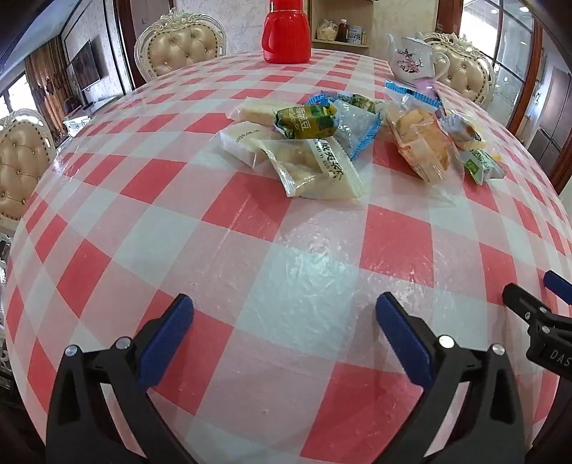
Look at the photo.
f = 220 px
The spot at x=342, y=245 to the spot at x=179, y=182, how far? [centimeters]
14.5

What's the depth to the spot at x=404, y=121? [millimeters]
170

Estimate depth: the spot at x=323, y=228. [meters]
0.145

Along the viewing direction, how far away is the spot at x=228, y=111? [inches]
10.2

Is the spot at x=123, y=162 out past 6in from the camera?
Yes.

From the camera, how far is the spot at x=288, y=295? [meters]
0.118

